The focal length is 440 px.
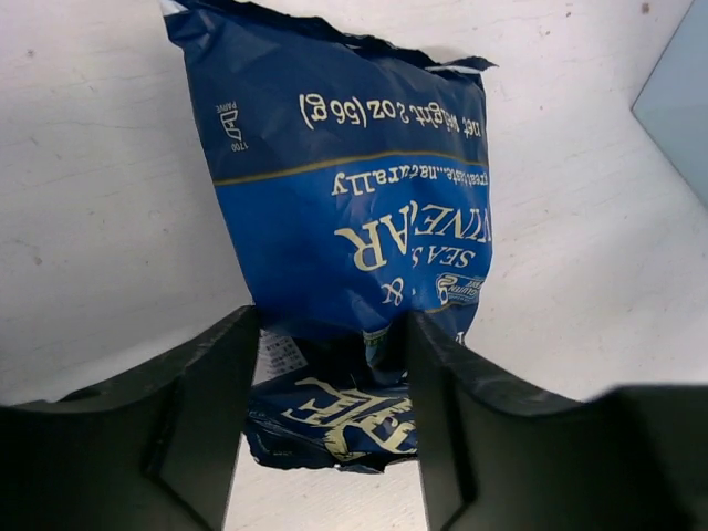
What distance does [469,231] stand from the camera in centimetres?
15.8

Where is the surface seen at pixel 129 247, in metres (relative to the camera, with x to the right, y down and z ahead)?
(-0.081, -0.009, 0.163)

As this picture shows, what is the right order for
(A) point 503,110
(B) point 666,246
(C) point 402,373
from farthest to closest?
(B) point 666,246 > (A) point 503,110 > (C) point 402,373

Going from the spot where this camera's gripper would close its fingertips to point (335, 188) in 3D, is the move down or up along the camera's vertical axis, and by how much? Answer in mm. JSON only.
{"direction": "up", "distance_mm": 39}

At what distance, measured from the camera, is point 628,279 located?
0.284 metres

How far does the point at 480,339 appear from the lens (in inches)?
9.67

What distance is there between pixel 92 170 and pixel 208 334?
0.083 meters

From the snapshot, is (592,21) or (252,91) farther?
(592,21)

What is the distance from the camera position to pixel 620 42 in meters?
0.231

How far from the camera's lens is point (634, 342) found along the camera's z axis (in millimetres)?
305

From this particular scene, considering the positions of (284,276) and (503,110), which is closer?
(284,276)

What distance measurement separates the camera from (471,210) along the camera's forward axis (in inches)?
6.16

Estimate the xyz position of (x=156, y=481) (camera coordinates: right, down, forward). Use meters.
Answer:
(-0.032, 0.036, 0.073)

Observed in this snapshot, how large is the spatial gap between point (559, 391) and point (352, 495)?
0.152 metres

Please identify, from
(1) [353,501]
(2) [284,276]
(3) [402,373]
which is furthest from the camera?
(1) [353,501]

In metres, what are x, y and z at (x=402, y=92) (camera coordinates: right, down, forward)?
(0.018, -0.055, 0.135)

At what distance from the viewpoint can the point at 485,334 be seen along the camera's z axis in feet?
0.806

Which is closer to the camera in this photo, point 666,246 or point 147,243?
point 147,243

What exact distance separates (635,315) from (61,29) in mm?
351

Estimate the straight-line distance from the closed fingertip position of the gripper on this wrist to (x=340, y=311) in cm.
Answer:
1.8

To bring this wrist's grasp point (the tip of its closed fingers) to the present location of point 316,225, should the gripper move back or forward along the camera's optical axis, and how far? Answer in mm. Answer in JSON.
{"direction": "back", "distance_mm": 29}

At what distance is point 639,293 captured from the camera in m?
0.293

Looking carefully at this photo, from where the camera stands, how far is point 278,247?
0.413 ft

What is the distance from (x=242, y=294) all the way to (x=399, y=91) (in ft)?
0.336

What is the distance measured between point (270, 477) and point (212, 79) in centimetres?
18.3

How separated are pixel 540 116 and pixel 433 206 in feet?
0.401

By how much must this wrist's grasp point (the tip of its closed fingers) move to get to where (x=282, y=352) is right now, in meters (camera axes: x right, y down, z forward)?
(-0.022, 0.019, 0.037)
